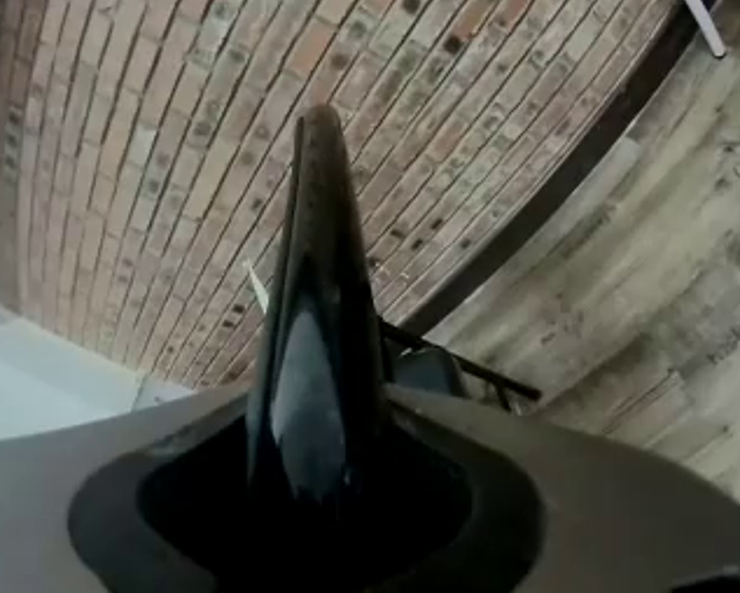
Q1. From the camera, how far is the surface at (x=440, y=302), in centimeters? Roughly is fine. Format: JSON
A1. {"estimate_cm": 104}

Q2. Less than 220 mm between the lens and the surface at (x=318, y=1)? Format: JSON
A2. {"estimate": false}

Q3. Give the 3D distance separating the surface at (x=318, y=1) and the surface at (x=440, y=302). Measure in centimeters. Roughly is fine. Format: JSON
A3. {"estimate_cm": 82}

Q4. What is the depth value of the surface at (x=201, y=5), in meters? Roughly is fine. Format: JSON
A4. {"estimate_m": 0.44}

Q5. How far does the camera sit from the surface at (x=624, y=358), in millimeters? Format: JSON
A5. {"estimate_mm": 624}

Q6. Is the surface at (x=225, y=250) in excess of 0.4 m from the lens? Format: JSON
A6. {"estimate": true}

